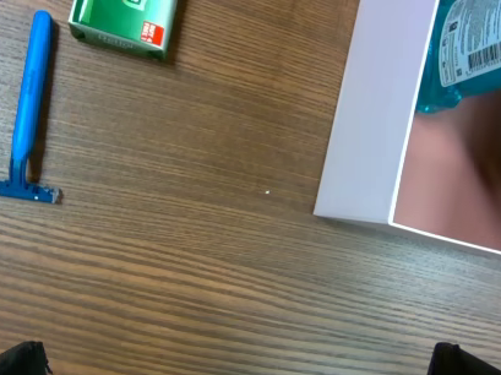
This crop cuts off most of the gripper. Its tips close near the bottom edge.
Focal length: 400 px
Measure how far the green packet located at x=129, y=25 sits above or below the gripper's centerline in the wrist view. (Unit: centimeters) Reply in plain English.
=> In the gripper's frame, the green packet located at x=129, y=25 sits relative to its pointing line, up or down, at 7.3 cm up.
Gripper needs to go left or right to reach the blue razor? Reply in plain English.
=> The side of the gripper that the blue razor is on is the left.
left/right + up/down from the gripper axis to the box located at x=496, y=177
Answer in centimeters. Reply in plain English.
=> The in-plane displacement from the gripper axis to the box located at x=496, y=177 amounts to 21.8 cm to the right and 4.1 cm down.
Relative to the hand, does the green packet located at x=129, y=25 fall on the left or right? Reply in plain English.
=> For alignment with the green packet located at x=129, y=25, the direction of travel is left.
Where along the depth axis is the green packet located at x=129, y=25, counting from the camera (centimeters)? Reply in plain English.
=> Looking through the camera, the green packet located at x=129, y=25 is about 23.2 cm away.
